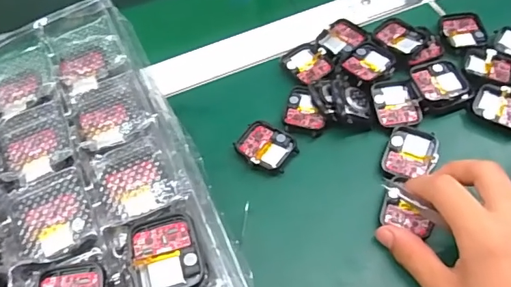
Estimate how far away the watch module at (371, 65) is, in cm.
40.2
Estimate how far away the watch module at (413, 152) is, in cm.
35.6
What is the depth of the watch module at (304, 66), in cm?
41.3
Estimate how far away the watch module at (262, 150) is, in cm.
37.1
